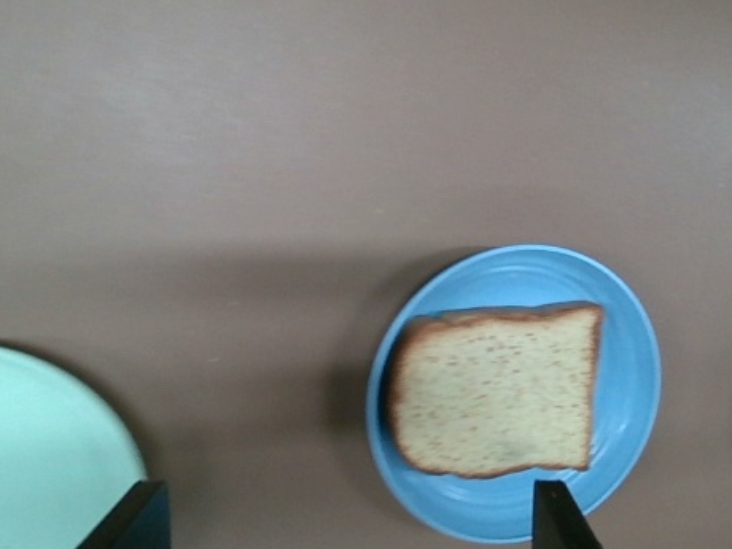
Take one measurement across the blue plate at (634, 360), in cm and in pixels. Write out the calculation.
True size ≈ 20.1 cm
Opposite edges: (372, 453), (654, 331)
Size in pixels = √((654 - 372)² + (453 - 331)²) = 307 px
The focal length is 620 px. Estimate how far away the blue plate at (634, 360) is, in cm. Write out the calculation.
Distance from the camera = focal length × true size / size in pixels = 620 × 20.1 / 307 = 40.6 cm
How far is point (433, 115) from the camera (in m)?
0.379
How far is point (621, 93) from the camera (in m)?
0.404
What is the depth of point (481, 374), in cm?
38.2
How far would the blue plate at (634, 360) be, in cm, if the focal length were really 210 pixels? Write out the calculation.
Distance from the camera = focal length × true size / size in pixels = 210 × 20.1 / 307 = 13.7 cm
